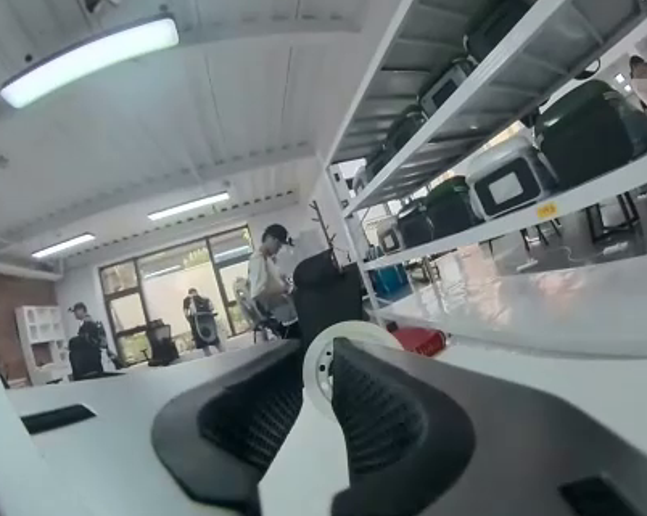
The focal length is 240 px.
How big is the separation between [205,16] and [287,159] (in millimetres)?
2498

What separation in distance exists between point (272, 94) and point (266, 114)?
0.365 meters

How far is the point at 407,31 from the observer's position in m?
0.772

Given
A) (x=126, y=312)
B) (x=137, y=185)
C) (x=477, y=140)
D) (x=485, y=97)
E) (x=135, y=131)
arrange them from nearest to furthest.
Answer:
(x=485, y=97) → (x=477, y=140) → (x=135, y=131) → (x=137, y=185) → (x=126, y=312)

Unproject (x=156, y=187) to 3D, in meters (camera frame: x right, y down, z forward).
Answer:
(-2.509, -1.002, 3.124)

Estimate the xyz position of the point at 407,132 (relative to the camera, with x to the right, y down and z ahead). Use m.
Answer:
(0.439, -0.631, 1.111)

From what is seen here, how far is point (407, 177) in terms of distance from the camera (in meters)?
1.502

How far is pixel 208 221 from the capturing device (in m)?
5.273

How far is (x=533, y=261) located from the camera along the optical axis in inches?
105.58

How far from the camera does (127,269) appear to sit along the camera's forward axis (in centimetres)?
478.9

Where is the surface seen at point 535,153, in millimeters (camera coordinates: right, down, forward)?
(724, -328, 632)

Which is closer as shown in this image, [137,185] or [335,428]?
[335,428]

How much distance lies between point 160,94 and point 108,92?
1.600 feet

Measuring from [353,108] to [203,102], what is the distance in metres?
1.803

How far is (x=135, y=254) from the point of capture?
4834 mm

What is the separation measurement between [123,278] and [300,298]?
5.562m

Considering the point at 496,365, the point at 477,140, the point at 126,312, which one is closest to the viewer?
the point at 496,365

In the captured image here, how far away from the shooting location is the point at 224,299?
5.301m

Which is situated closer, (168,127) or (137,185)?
(168,127)

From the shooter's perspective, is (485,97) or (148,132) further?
(148,132)

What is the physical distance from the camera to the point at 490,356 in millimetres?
520

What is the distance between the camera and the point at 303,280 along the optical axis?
4.760ft

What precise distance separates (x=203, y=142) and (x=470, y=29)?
10.140ft
